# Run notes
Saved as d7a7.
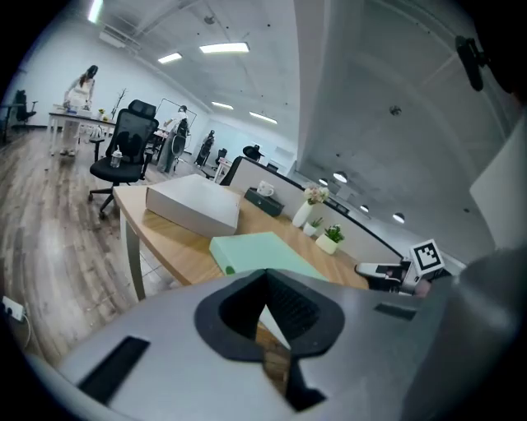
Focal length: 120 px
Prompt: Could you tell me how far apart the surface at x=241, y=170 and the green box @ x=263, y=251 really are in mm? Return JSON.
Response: {"estimate_mm": 781}

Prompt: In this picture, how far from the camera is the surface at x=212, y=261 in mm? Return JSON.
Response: {"estimate_mm": 234}

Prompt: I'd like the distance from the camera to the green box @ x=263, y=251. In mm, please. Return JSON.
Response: {"estimate_mm": 303}

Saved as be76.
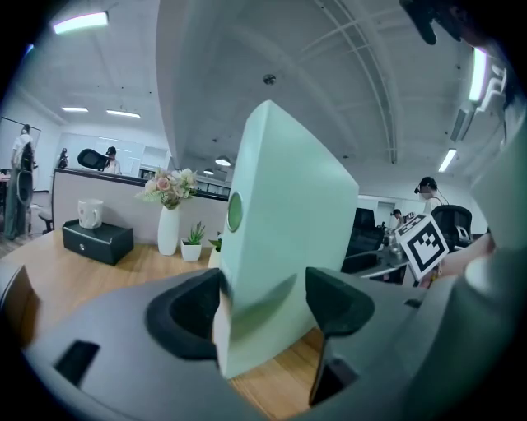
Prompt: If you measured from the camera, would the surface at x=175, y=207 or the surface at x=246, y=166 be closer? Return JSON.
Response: {"estimate": "surface at x=246, y=166"}

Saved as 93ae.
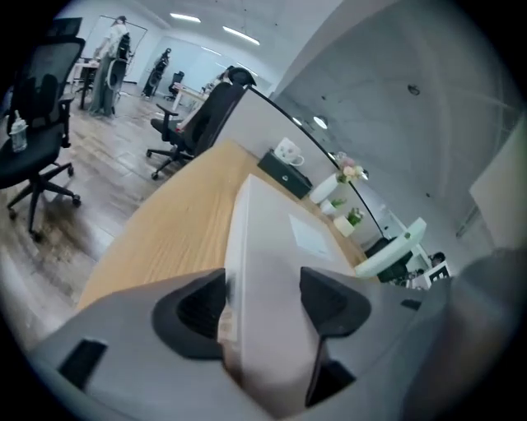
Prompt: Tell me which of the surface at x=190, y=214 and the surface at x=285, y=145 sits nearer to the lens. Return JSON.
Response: {"estimate": "surface at x=190, y=214"}

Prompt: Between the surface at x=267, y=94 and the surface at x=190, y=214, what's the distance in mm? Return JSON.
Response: {"estimate_mm": 5320}

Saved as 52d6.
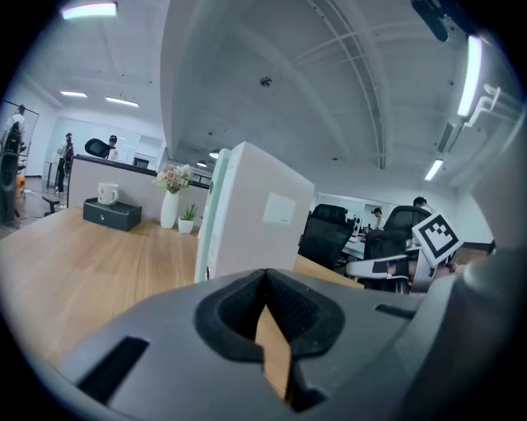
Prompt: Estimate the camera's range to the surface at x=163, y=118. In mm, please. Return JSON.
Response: {"estimate_mm": 1706}

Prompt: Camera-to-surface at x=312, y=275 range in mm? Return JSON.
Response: {"estimate_mm": 453}

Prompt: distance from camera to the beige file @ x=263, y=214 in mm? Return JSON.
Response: {"estimate_mm": 224}

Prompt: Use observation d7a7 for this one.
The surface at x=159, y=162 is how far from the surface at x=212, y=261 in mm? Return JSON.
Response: {"estimate_mm": 3104}

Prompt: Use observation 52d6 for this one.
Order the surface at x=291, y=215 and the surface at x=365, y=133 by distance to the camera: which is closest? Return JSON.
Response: {"estimate": "surface at x=291, y=215"}

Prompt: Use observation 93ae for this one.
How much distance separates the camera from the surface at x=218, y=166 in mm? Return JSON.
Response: {"estimate_mm": 299}

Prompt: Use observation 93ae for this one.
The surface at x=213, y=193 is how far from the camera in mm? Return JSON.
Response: {"estimate_mm": 222}

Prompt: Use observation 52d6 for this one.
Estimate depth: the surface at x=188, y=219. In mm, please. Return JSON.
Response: {"estimate_mm": 546}

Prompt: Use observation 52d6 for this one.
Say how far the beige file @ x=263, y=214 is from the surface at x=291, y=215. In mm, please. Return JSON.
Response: {"estimate_mm": 85}

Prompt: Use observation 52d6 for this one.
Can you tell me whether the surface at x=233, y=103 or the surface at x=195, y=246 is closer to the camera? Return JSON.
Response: {"estimate": "surface at x=195, y=246"}

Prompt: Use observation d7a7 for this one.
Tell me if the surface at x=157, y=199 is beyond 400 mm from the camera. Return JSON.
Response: {"estimate": false}

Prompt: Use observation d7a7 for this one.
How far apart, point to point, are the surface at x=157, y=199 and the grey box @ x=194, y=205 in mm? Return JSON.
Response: {"estimate_mm": 92}

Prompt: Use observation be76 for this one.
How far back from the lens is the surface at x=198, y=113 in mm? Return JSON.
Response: {"estimate_mm": 2697}

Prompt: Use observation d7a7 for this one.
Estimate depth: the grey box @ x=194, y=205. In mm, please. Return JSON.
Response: {"estimate_mm": 280}

